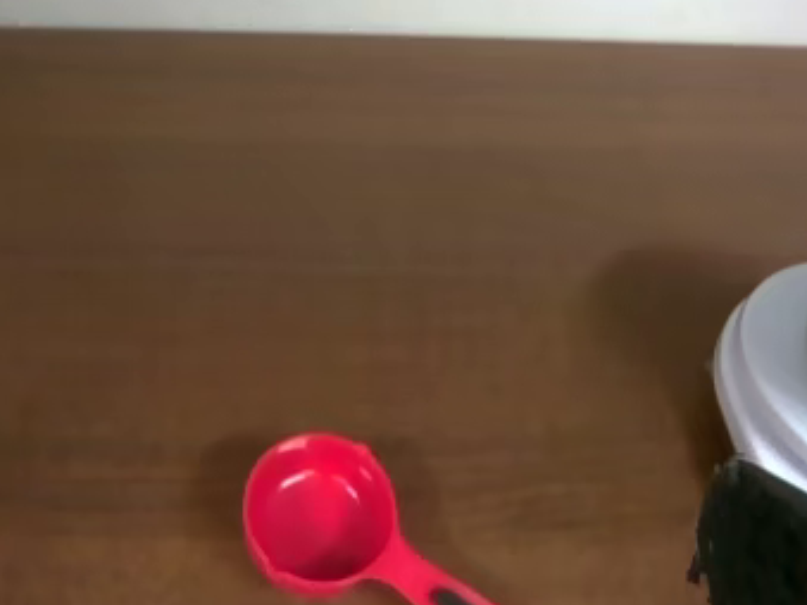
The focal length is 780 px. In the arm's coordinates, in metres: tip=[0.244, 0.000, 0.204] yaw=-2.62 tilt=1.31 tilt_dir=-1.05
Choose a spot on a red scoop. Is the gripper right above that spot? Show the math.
Red scoop: pixel (329, 544)
Where the gripper would land: below the picture
Error right in the picture ≈ -0.005 m
Error up in the picture ≈ 0.098 m
Picture right, in the arm's axes = (cos(yaw), sin(yaw)) = (cos(-2.62), sin(-2.62)) = (-0.867, -0.498)
Picture up, in the arm's axes = (-sin(yaw), cos(yaw)) = (0.498, -0.867)
Move = error right · picture right + error up · picture up = -0.005 · (-0.867, -0.498) + 0.098 · (0.498, -0.867) = (0.053, -0.082) m
Target = tip + move = (0.244, 0.000) + (0.053, -0.082) = (0.297, -0.082) m
Length of the move = √(0.053² + (-0.082)²) = 0.098 m
Lined up (within 0.02 m)? 0.098 ≥ 0.02, so no
